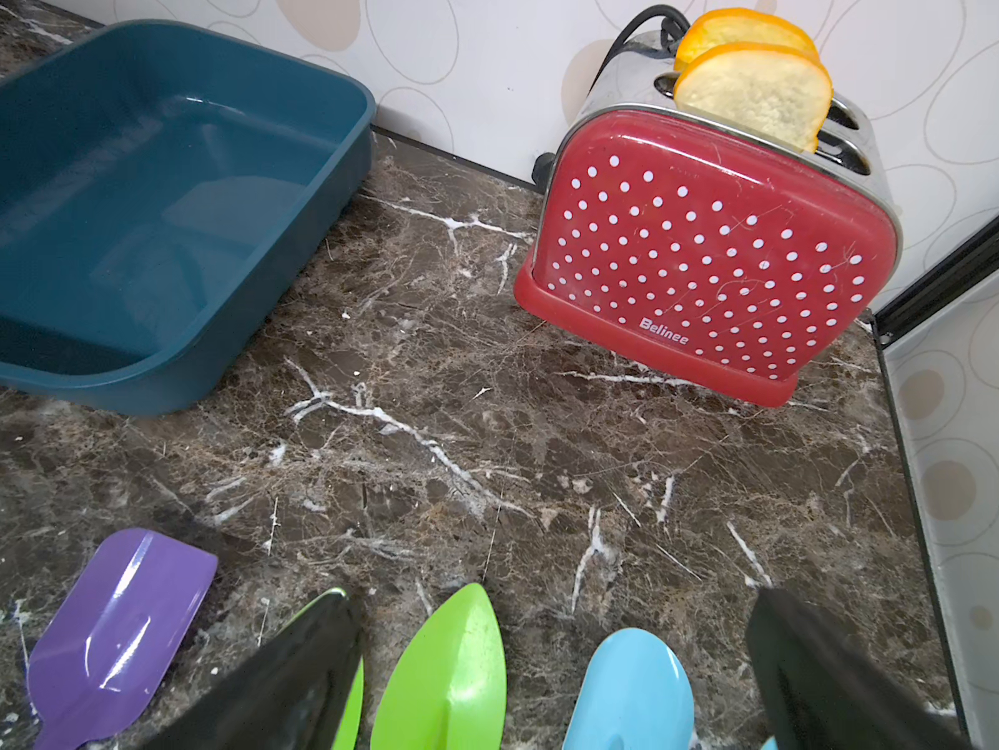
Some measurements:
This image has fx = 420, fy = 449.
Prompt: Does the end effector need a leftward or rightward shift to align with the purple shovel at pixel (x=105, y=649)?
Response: left

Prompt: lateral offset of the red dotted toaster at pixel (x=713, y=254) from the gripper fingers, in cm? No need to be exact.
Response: 11 right

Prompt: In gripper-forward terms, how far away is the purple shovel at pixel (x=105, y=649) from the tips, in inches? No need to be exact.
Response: 3

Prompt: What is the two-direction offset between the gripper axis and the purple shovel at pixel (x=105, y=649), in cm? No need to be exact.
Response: 25 left, 14 down

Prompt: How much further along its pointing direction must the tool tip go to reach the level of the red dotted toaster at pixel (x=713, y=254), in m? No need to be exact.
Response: 0.24

